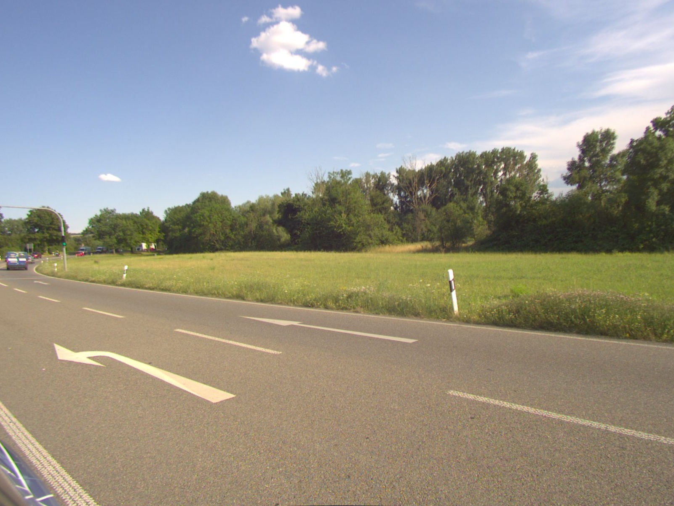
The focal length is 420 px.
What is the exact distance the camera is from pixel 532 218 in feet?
140

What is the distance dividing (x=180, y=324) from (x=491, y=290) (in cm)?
852

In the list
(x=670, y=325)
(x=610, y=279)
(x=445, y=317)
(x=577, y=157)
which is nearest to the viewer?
(x=670, y=325)

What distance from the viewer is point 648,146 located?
33905mm

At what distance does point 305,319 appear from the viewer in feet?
31.0

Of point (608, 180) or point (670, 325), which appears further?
point (608, 180)

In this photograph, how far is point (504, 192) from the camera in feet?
143

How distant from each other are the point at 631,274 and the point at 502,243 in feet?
99.0

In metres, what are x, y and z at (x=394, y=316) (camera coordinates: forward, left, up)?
(9.68, -1.32, -1.42)

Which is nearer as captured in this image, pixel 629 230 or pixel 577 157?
pixel 629 230

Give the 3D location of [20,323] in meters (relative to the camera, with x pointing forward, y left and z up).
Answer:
(10.00, 7.44, -1.60)

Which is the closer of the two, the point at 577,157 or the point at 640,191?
the point at 640,191

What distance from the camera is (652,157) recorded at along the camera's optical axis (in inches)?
1339

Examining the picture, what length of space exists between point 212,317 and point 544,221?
3884 cm

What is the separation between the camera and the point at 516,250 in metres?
42.3

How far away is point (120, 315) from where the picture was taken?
35.5 ft

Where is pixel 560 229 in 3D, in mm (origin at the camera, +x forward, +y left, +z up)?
(39078, -20956, 2140)

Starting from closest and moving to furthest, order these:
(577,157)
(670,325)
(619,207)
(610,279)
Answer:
(670,325) < (610,279) < (619,207) < (577,157)

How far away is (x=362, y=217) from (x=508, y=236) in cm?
2359

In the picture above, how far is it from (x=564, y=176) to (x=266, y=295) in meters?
41.0

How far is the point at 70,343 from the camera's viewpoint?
7414mm

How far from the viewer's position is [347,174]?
6714 cm

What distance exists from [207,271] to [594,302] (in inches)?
884
